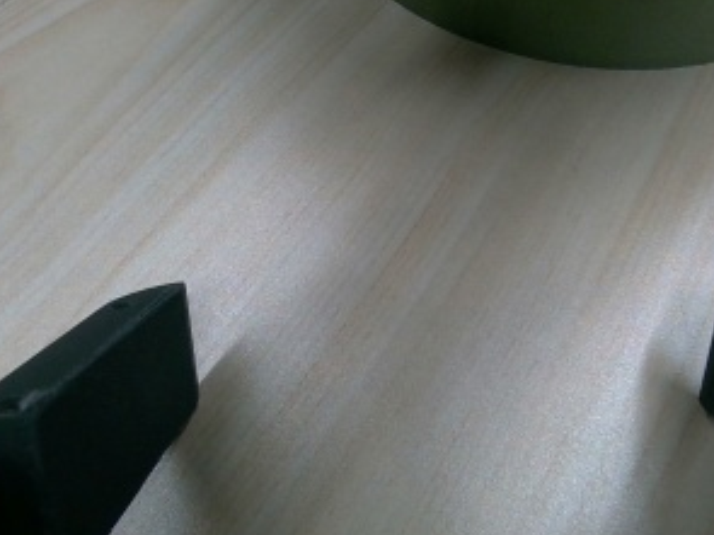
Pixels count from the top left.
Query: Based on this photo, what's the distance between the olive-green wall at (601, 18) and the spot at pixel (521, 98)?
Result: 2.5 centimetres
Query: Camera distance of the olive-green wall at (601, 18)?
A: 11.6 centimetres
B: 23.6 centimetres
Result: A
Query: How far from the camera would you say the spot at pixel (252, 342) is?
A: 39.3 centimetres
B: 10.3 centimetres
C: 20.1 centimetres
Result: B
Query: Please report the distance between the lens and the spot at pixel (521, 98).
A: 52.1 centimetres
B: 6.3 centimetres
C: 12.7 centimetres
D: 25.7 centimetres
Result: C
